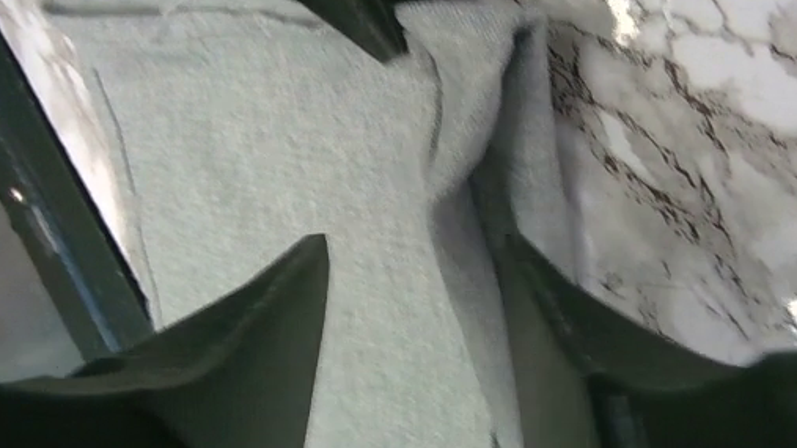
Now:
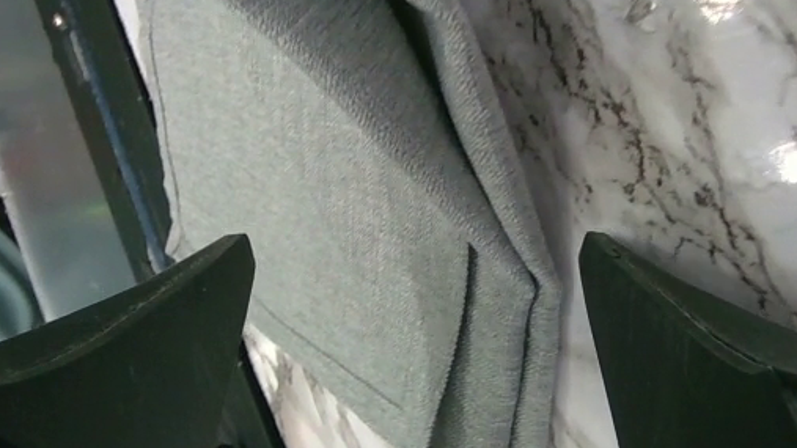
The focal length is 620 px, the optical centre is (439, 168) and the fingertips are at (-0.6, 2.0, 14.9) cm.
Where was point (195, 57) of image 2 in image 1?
[190, 250]
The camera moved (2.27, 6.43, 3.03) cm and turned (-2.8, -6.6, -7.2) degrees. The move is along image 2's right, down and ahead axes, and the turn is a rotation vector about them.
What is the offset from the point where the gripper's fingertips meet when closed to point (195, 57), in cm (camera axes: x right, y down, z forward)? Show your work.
Match in image 1: (190, 250)
Lens distortion: small
With the camera's turn undone = (190, 250) rotated by (2.8, 6.6, 7.2) degrees = (264, 191)
Disparity in y = 191 - 57 = 134 px
Pixels from centre = 191 - 168 = 23 px
Depth = (focal length * move down - pixels from centre * move ahead) / disparity = (620 * 6.43 - 23 * 3.03) / 134 = (3986.6 - 69.69) / 134 = 3916.91 / 134 = 29.2 cm
Right of the camera = (x - centre x) * depth / focal length = (195 - 439) * 29.2 / 620 = -11.5 cm
Down from the camera = (y - centre y) * depth / focal length = (57 - 168) * 29.2 / 620 = -5.2 cm
From the fingertips = (right, down, depth) - fingertips = (-11.5, -5.2, 29.2) - (-0.6, 2.0, 14.9) = (-10.9, -7.2, 14.3) cm
Between the fingers? no
